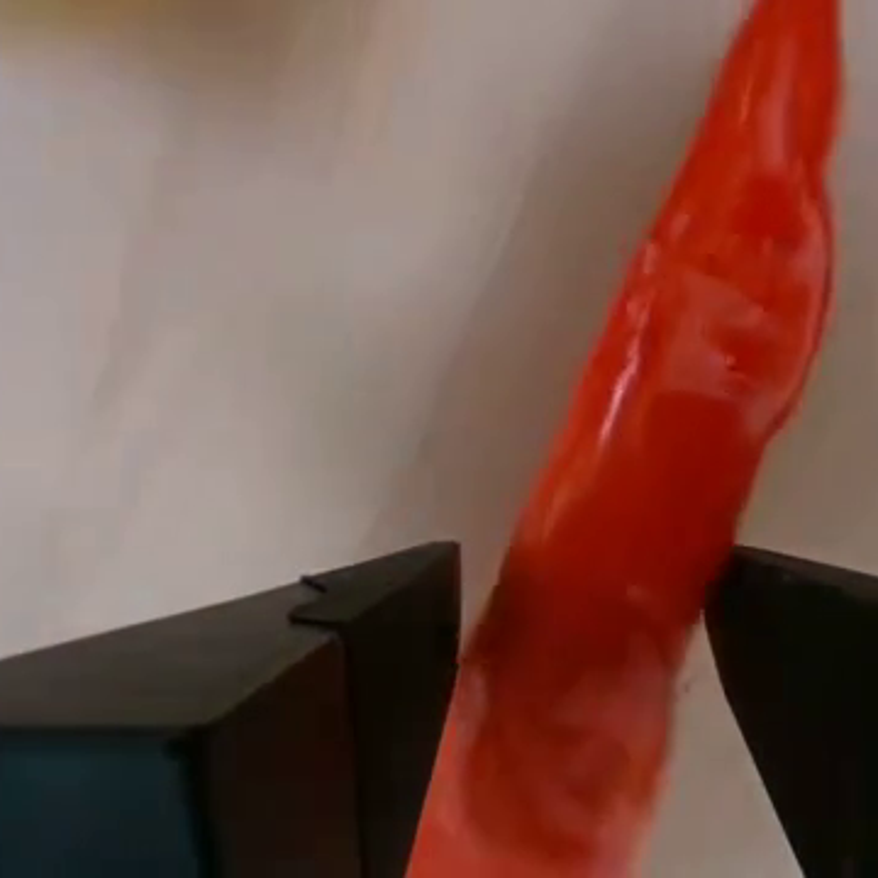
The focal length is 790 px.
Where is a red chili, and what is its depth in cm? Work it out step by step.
Location: (549, 767)
Endpoints: (570, 419), (750, 483)
Span in the image = √((750 - 570)² + (483 - 419)²) = 191 px
Physical span ≈ 2.5 cm
Distance = focal length × physical span / span in the image = 790 × 2.5 / 191 = 10.3 cm
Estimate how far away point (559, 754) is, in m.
0.10
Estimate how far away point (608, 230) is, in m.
0.12
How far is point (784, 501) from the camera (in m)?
0.13
